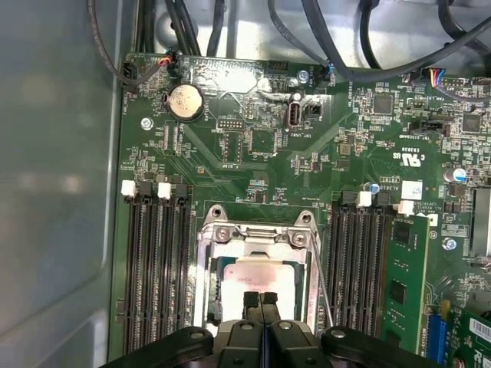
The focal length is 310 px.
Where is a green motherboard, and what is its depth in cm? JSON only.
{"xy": [292, 156], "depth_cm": 18.9}
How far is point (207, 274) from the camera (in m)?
0.186
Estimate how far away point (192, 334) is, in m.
0.104
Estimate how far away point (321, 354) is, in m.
0.091
